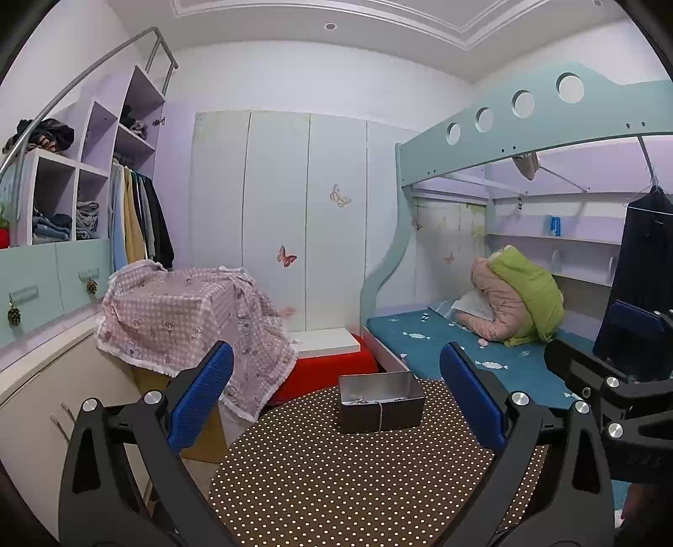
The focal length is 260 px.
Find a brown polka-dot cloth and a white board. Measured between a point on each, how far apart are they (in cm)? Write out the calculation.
Brown polka-dot cloth: pixel (298, 483), depth: about 26.5 cm
White board: pixel (337, 147), depth: about 157.4 cm
Gap in the image plane: about 111.4 cm
Depth gap = 157.4 - 26.5 = 130.9 cm
Total distance = sqrt(gap in the image plane^2 + depth gap^2) = sqrt(111.4^2 + 130.9^2) = 171.9 cm
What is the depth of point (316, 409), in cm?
44.5
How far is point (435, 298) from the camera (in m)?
1.90
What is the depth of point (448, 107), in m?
1.76
